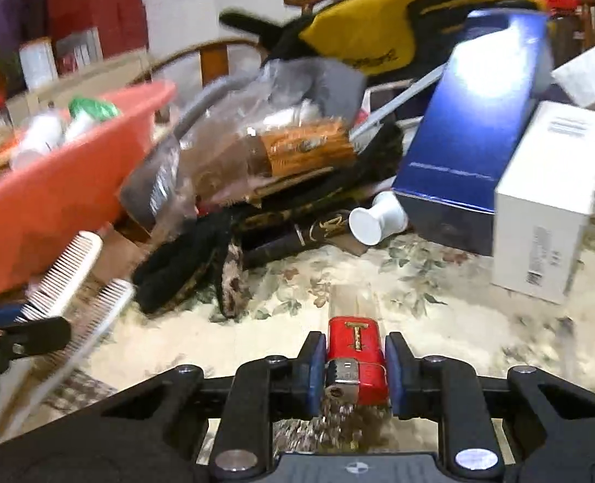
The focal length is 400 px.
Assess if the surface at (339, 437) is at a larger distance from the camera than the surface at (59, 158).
nope

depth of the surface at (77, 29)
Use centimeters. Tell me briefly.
Looking through the camera, the surface at (77, 29) is about 128.0 centimeters away.

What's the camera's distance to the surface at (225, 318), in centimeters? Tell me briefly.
The camera is separated from the surface at (225, 318) by 23.0 centimeters.

